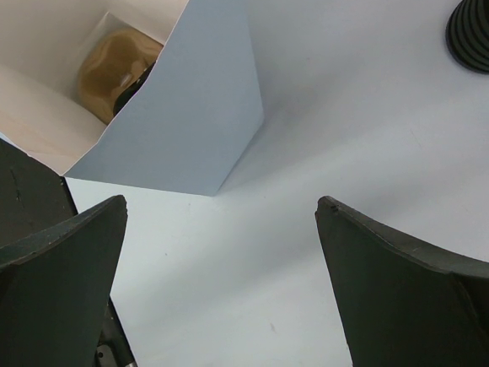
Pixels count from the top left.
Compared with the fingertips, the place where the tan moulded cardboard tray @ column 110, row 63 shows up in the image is higher.
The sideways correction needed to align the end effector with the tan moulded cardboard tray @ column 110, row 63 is 13.3 centimetres left.
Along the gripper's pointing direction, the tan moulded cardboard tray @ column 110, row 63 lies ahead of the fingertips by 26.3 centimetres.
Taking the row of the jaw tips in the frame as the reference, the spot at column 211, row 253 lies below it.
